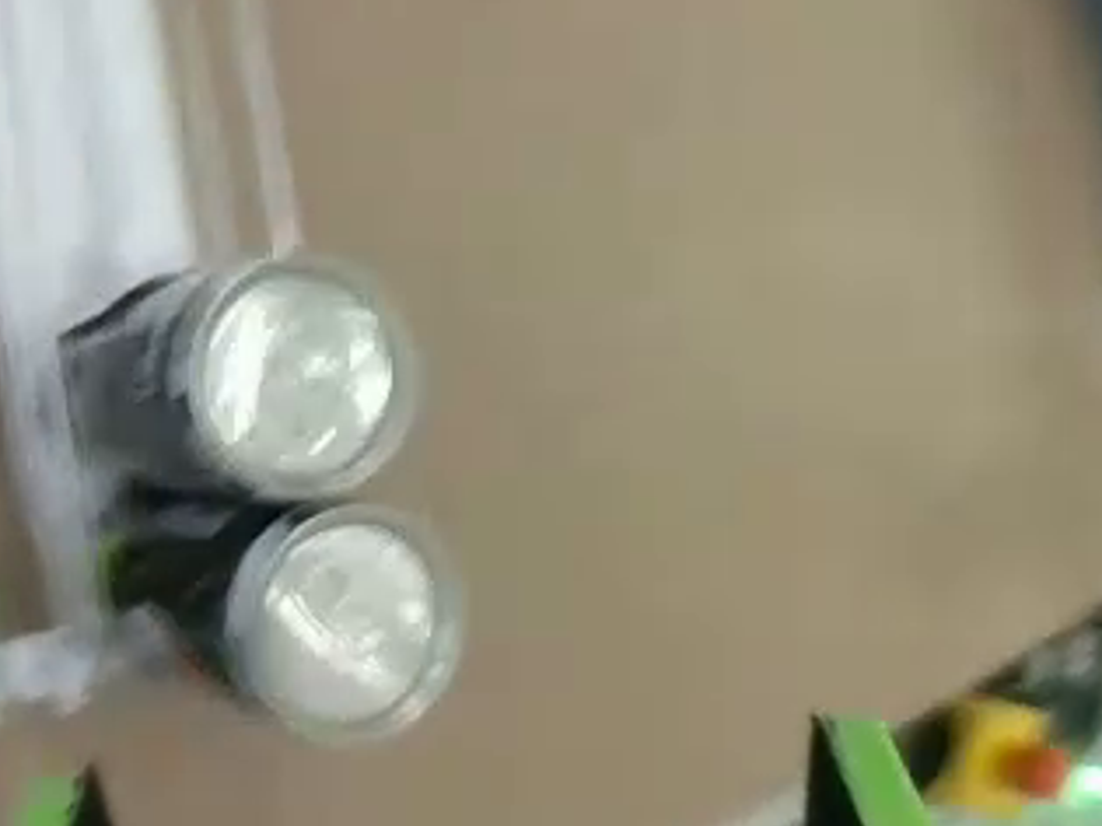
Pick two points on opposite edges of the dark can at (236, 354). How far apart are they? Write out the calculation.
True size ~ 5.0 cm
Opposite edges: (224, 270), (258, 495)
Size in pixels = sqrt((258 - 224)**2 + (495 - 270)**2) = 228 px
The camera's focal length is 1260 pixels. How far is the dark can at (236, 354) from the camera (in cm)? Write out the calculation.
Distance = focal length * true size / size in pixels = 1260 * 5.0 / 228 = 27.6 cm
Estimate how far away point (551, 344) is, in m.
0.492
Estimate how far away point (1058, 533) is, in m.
0.671
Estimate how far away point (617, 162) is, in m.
0.513
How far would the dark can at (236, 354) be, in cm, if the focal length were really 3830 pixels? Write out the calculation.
Distance = focal length * true size / size in pixels = 3830 * 5.0 / 228 = 84.0 cm
